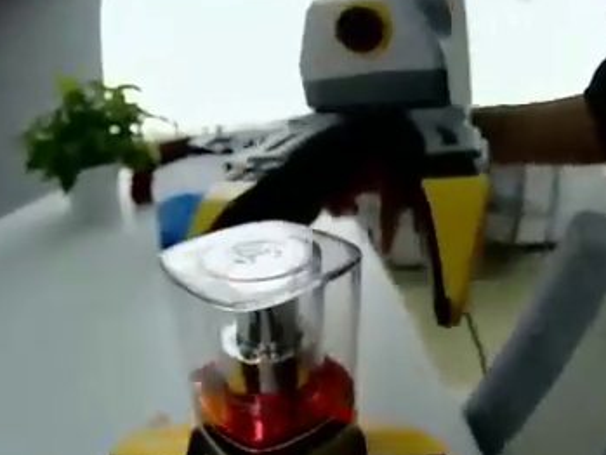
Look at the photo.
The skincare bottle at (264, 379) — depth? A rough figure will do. 75 mm
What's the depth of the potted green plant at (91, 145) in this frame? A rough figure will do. 721 mm
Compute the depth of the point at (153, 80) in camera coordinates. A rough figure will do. 1953 mm
